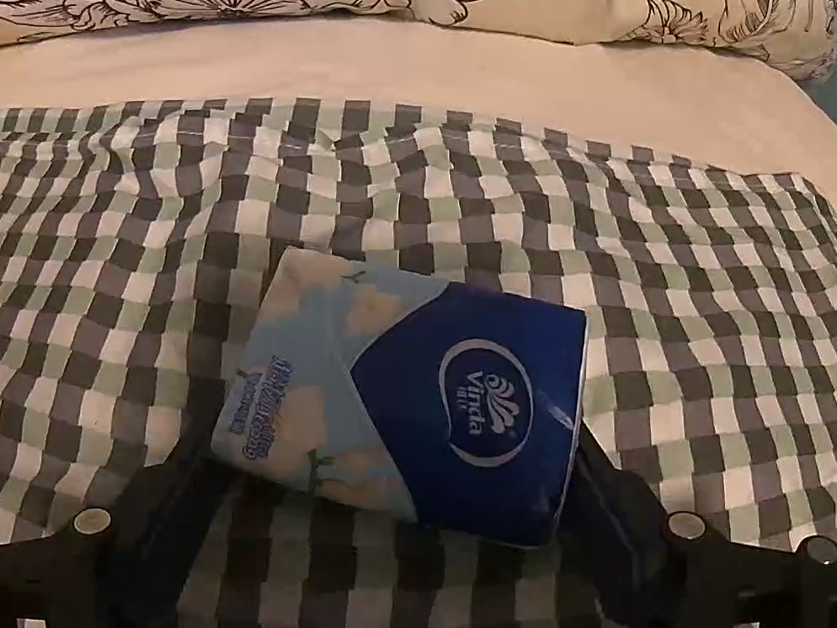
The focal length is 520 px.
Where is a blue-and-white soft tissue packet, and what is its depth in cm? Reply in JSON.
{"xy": [416, 398], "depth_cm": 10.0}
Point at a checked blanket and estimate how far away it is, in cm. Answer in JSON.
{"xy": [84, 260], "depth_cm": 14.4}
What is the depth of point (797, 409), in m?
0.116
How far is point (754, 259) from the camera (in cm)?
15.3
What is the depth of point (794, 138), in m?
0.243
